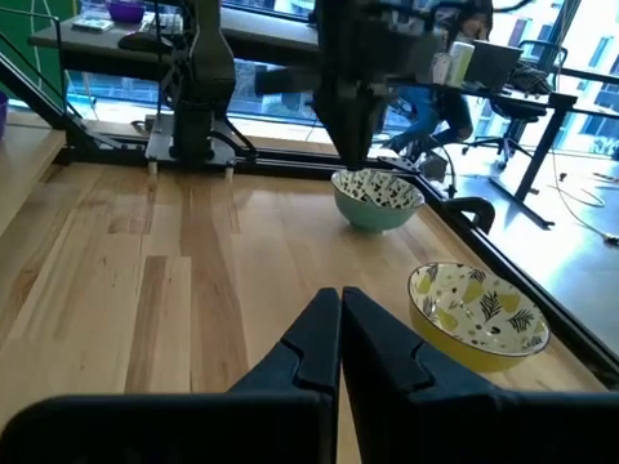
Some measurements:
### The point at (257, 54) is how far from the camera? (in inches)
39.9 in

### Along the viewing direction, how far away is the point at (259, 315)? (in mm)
378 mm

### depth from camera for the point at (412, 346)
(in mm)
72 mm

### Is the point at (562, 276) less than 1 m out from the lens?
Nope

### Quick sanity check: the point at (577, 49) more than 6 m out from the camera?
Nope

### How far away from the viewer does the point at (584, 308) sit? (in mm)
2062 mm

